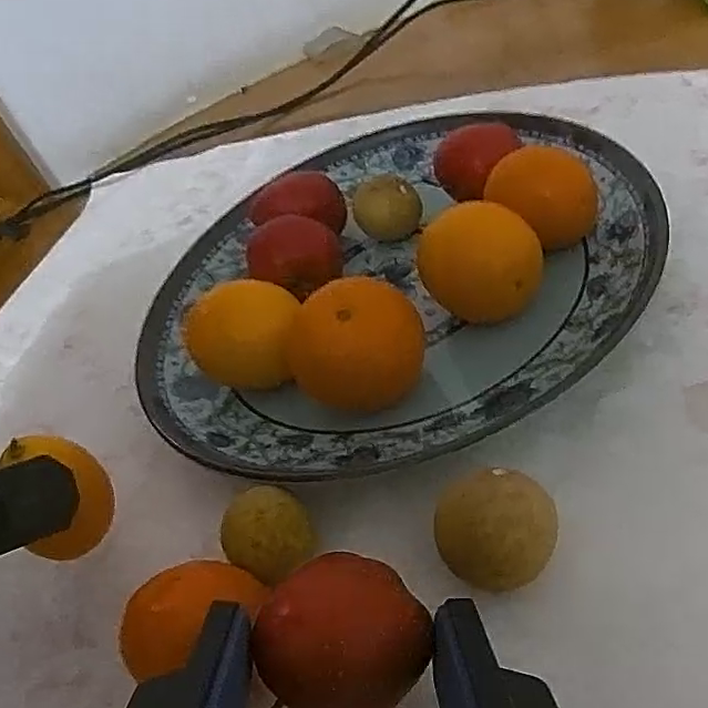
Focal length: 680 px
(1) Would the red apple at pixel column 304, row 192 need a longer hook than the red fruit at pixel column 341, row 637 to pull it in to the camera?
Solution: yes
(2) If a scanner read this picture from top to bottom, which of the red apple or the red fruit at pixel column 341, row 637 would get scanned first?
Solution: the red apple
